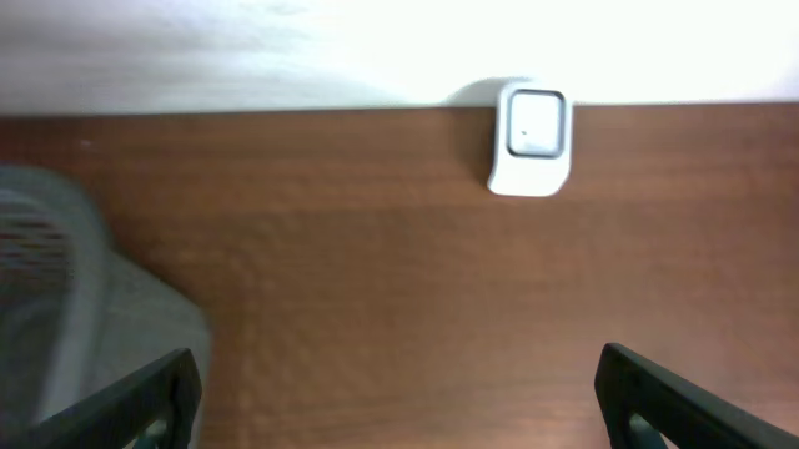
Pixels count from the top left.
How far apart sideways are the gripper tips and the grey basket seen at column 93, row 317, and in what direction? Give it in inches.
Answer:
Left by 6.4 inches
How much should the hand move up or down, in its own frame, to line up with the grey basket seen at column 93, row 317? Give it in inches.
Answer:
Down by 2.5 inches
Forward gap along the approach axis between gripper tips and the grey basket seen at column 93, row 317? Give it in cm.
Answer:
9.7 centimeters
